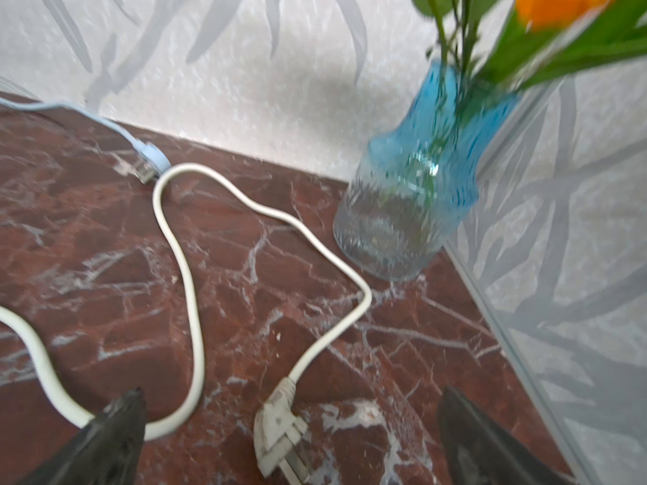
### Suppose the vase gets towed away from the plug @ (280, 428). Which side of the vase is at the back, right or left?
left

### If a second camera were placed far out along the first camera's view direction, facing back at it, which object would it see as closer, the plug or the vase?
the vase

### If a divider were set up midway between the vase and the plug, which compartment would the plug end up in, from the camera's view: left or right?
left

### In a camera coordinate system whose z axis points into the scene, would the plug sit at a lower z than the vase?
yes

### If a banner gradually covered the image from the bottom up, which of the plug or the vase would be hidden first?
the plug

